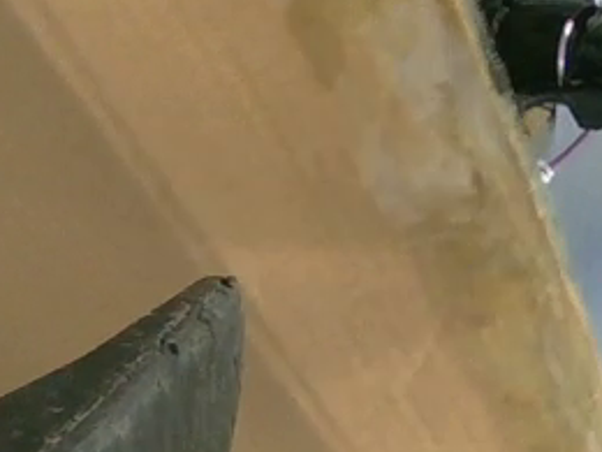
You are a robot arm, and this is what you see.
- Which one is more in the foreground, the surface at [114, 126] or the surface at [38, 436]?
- the surface at [38, 436]
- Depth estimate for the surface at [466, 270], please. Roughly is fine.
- 17 centimeters
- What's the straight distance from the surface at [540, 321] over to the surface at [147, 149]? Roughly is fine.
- 7 centimeters
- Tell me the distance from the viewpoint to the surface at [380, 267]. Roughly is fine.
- 17 centimeters
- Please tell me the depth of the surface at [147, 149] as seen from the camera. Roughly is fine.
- 17 centimeters
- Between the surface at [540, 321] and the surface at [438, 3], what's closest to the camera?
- the surface at [438, 3]
